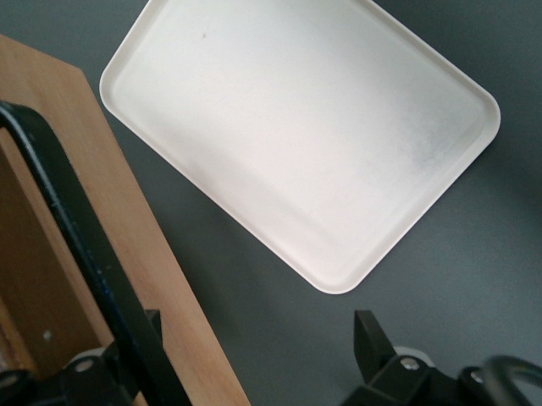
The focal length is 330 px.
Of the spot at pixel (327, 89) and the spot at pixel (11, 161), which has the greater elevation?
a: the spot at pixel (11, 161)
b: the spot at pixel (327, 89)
a
